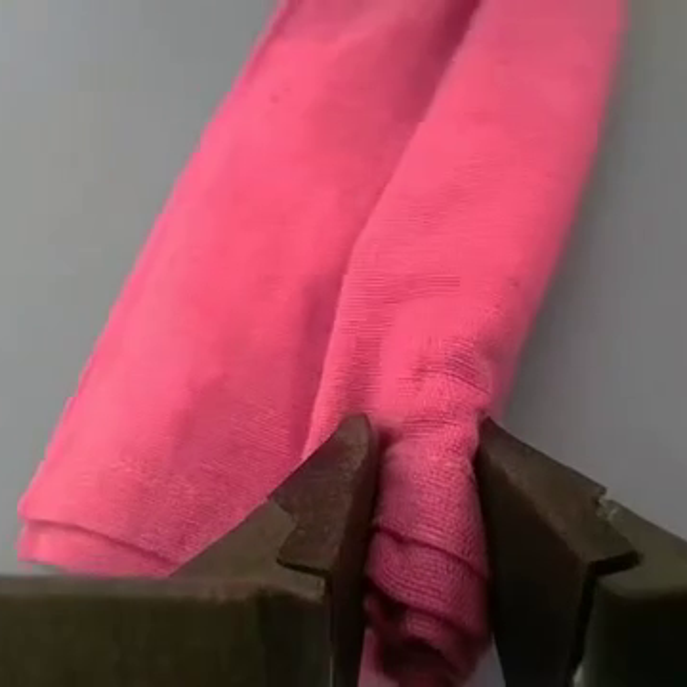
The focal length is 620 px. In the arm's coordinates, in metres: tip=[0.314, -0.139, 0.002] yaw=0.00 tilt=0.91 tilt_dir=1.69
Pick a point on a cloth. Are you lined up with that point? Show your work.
Cloth: at (329, 216)
Spot straight below the gripper: (415, 458)
Gap right in the image ≈ -0.017 m
Gap up in the image ≈ 0.061 m
Image right, in the arm's axes = (cos(yaw), sin(yaw)) = (cos(0.00), sin(0.00)) = (1.000, 0.000)
Image up, in the arm's axes = (-sin(yaw), cos(yaw)) = (0.000, 1.000)
Move = gap right × image right + gap up × image up = -0.017 × (1.000, 0.000) + 0.061 × (0.000, 1.000) = (-0.017, 0.061) m
Goal = tip + move = (0.314, -0.139) + (-0.017, 0.061) = (0.297, -0.078) m
Distance to move = √((-0.017)² + 0.061²) = 0.063 m
Lined up (within 0.02 m)? 0.063 ≥ 0.02, so no
